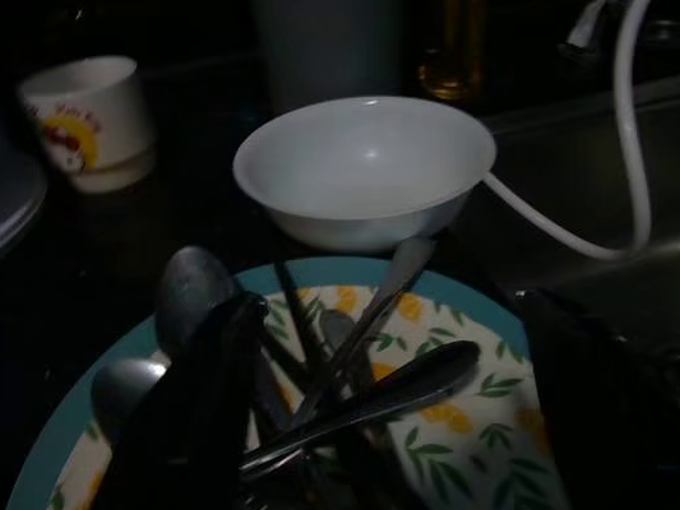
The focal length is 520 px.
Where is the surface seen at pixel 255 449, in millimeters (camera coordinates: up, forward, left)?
(-73, 197, 32)

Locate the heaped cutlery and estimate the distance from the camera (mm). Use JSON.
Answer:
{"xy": [352, 399], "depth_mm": 202}

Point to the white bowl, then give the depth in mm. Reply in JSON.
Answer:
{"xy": [365, 170], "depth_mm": 374}

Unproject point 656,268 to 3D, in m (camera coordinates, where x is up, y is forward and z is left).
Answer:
(-0.015, 0.563, -0.352)

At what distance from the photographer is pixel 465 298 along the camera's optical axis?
25.8 cm

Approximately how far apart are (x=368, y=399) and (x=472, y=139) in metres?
0.20

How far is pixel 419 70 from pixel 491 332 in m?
0.34

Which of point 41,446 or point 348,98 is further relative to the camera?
point 348,98

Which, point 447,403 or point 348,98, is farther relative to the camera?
point 348,98

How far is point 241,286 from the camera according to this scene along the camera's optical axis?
0.28m

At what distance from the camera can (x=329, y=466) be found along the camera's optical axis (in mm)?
196

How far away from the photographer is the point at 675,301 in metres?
0.54

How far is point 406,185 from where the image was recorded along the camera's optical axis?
14.15 inches

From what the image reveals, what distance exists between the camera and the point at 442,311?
254 mm

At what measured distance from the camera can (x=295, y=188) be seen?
1.158 feet

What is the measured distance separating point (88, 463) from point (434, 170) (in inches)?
10.10

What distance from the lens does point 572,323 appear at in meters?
0.09

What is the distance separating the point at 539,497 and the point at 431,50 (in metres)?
0.40
